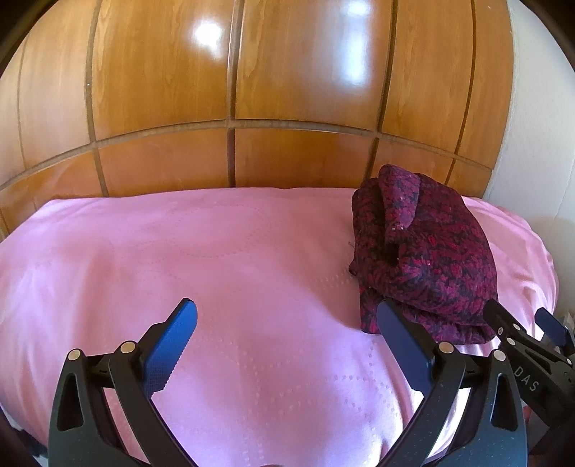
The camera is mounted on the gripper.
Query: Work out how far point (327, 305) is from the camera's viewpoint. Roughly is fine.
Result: 258 mm.
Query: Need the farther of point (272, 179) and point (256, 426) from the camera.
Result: Point (272, 179).
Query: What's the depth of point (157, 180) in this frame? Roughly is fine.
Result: 506 mm.
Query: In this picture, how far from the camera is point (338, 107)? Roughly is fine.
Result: 499 mm.
